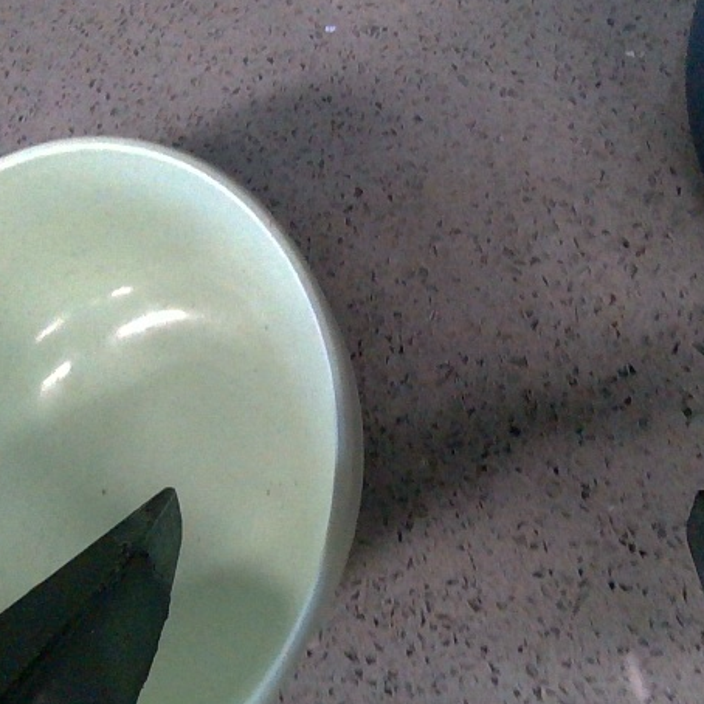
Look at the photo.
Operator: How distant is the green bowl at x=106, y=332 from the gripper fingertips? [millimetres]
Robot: Something like 104 mm.
